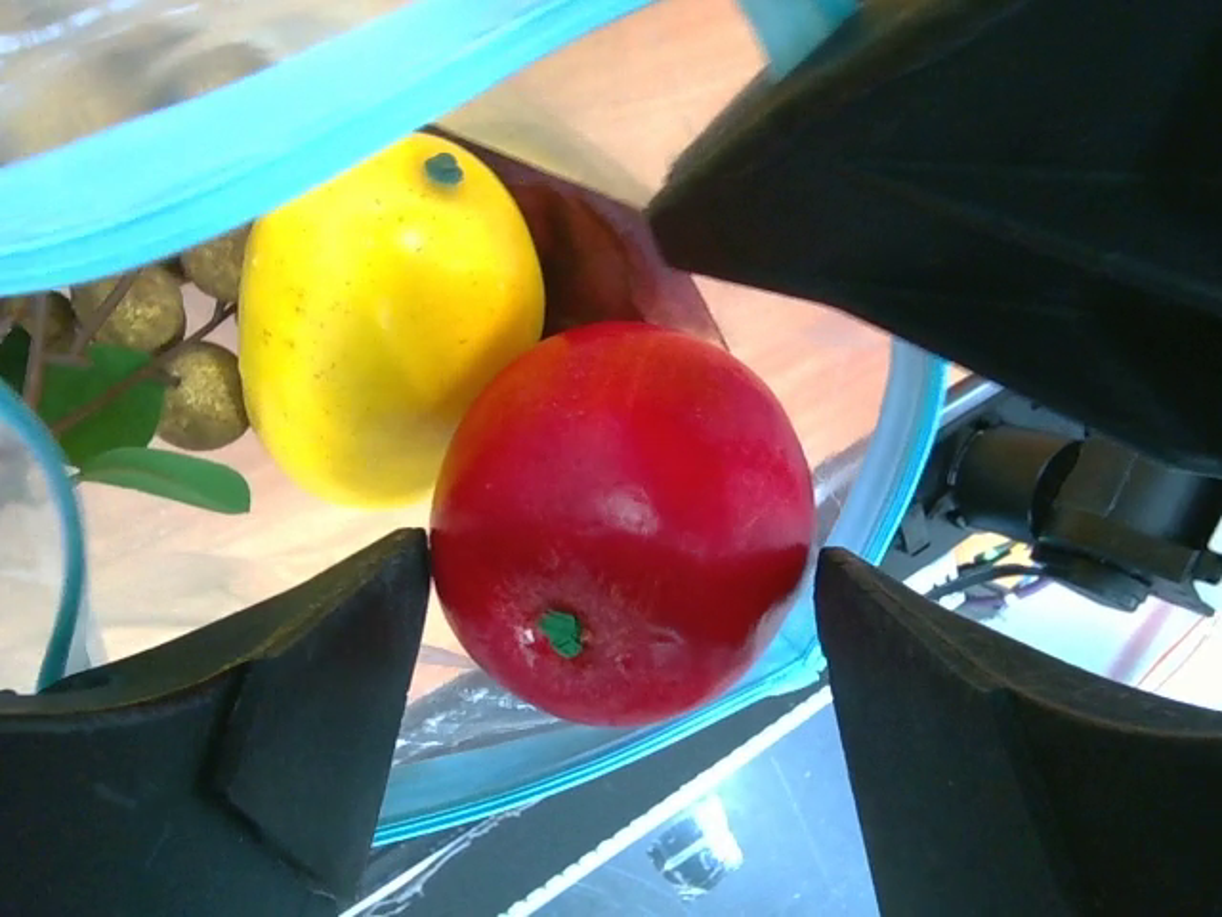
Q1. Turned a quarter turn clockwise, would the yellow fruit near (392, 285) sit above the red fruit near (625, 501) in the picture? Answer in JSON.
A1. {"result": "yes"}

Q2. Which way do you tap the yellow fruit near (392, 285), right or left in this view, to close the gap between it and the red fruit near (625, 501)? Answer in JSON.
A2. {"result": "right"}

